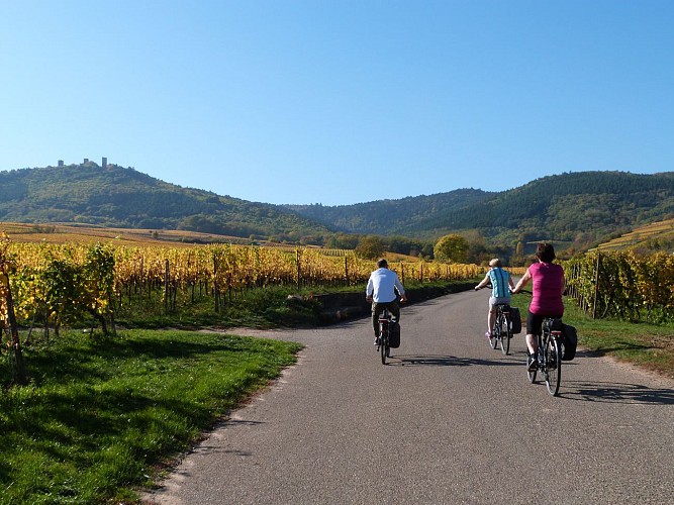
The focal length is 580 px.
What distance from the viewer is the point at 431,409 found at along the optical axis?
7355mm

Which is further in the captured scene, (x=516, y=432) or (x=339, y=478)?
(x=516, y=432)

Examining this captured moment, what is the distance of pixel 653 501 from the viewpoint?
169 inches

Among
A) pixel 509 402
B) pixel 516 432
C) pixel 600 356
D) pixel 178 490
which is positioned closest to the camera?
pixel 178 490

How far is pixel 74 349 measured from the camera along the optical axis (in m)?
11.3

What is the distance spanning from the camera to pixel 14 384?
8.72 m

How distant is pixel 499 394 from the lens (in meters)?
8.21

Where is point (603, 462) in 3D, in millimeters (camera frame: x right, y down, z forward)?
(2403, 1888, 5199)

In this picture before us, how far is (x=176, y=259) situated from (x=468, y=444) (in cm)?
2260

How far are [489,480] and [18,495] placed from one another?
12.2ft

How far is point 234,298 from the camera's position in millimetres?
25656

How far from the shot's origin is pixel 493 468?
5109 mm

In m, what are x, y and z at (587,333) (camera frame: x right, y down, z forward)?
(6.58, 2.14, 15.16)

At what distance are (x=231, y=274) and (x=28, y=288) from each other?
13.4 meters

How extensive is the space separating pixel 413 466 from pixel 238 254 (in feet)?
71.3

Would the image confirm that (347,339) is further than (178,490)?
Yes

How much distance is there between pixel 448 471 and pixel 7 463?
3.81 m

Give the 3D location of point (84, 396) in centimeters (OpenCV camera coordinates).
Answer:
(-321, 183, 733)

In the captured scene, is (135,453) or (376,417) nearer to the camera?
(135,453)

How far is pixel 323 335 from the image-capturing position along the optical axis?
60.0 ft

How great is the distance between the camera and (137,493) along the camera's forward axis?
15.6ft

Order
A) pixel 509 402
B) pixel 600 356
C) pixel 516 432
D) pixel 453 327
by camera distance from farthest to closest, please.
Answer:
pixel 453 327 > pixel 600 356 > pixel 509 402 > pixel 516 432

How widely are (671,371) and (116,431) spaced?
343 inches
